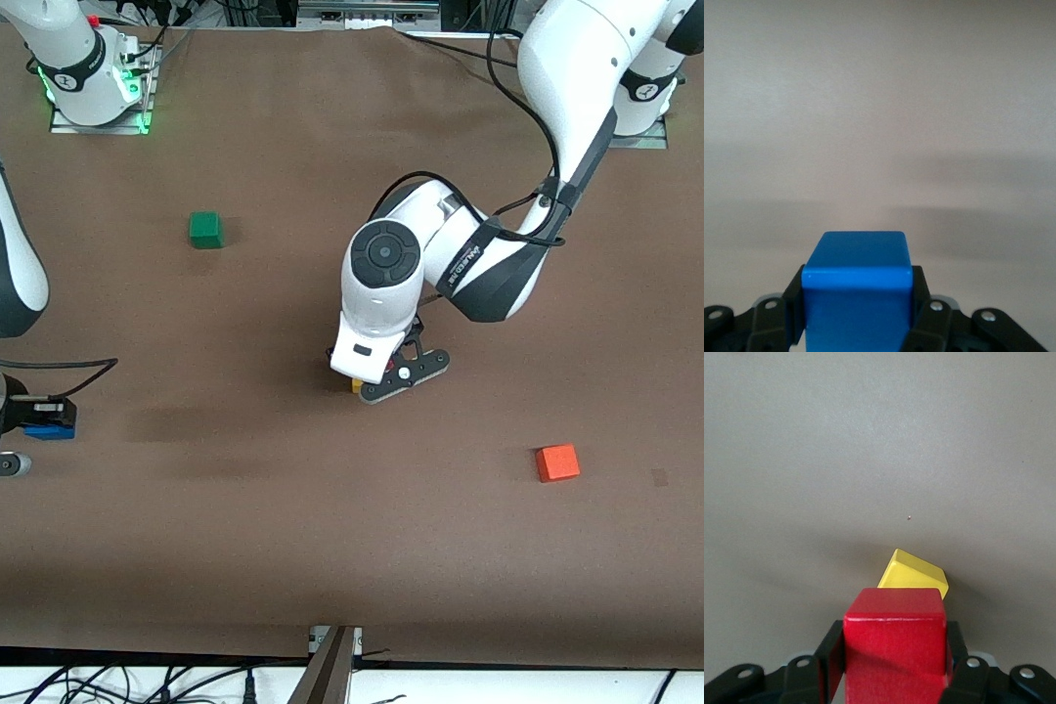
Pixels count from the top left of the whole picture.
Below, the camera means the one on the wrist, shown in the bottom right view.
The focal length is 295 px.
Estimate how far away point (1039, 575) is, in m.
0.280
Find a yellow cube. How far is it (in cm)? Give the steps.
Position in the image: (913, 576)
Endpoints: (887, 567), (946, 594)
Apparent span = √((946 - 887)² + (594 - 567)²) = 65 px
Real span ≈ 5.1 cm
Distance from the camera = focal length · real span / apparent span = 295 · 5.1 / 65 = 23.1 cm
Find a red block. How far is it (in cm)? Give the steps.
Position in the image: (895, 642)
Endpoints: (845, 645), (946, 645)
Apparent span = 946 - 845 = 101 px
Real span ≈ 4.7 cm
Distance from the camera = focal length · real span / apparent span = 295 · 4.7 / 101 = 13.7 cm
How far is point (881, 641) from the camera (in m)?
0.136
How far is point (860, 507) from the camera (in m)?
0.269
